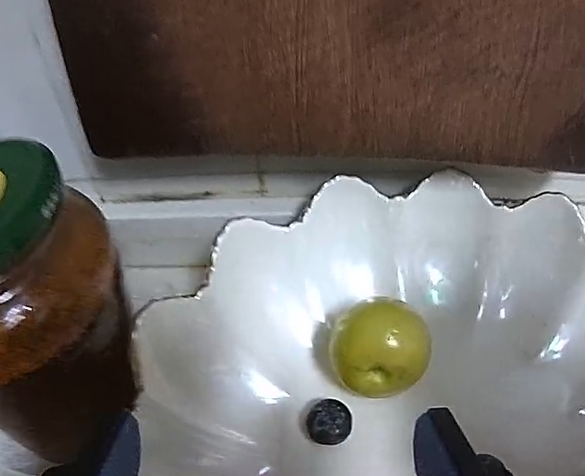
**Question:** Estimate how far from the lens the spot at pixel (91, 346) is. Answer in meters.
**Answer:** Approximately 0.187 meters

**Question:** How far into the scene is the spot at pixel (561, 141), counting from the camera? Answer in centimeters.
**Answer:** Approximately 22.7 centimeters

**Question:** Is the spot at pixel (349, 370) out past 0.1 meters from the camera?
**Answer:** Yep

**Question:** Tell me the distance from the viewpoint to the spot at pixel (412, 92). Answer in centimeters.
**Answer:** Approximately 22.1 centimeters

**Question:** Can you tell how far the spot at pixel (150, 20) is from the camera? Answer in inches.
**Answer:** Approximately 8.1 inches

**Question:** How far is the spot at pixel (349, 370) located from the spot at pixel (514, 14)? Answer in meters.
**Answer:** Approximately 0.171 meters

